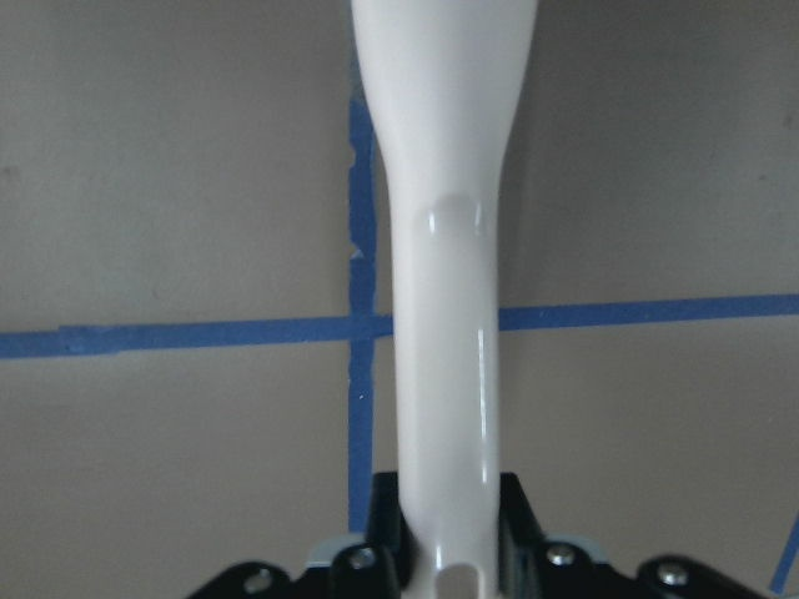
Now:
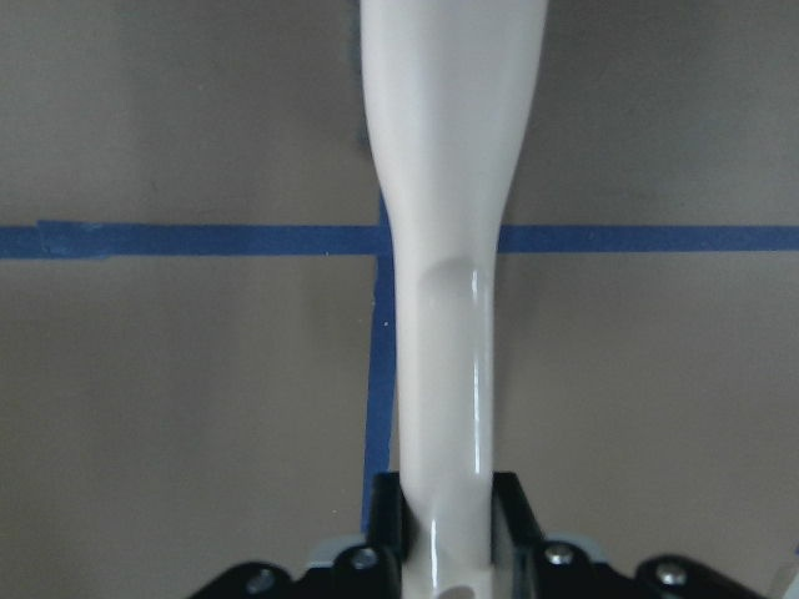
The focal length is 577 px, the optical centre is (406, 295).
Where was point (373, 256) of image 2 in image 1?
[347, 342]
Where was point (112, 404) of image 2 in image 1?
[124, 474]
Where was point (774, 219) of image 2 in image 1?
[711, 292]
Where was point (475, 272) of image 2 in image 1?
moved
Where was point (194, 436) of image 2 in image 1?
[195, 498]
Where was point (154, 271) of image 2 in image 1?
[157, 362]
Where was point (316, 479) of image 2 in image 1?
[305, 533]
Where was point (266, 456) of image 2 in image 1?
[259, 514]
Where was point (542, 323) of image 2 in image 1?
[502, 391]
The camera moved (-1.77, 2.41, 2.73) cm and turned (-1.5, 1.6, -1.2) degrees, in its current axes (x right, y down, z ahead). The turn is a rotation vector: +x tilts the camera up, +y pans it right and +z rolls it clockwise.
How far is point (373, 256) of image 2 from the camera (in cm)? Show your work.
Match in image 1: (347, 342)
Lens distortion: small
With the camera's turn undone = (347, 342) rotated by (1.5, -1.6, 1.2) degrees = (330, 326)
Parallax in y = 326 - 256 = 70 px
Pixels from centre = 326 - 295 = 31 px
Depth = (focal length · move down - pixels from centre · move ahead) / parallax = (577 · 2.41 - 31 · 2.73) / 70 = (1390.57 - 84.63) / 70 = 1305.94 / 70 = 18.7 cm
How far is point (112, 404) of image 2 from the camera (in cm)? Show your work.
Match in image 1: (124, 474)
Lens distortion: small
With the camera's turn undone = (124, 474) rotated by (1.5, -1.6, 1.2) degrees = (102, 454)
Parallax in y = 454 - 404 = 50 px
Pixels from centre = 454 - 295 = 159 px
Depth = (focal length · move down - pixels from centre · move ahead) / parallax = (577 · 2.41 - 159 · 2.73) / 50 = (1390.57 - 434.07) / 50 = 956.5 / 50 = 19.1 cm
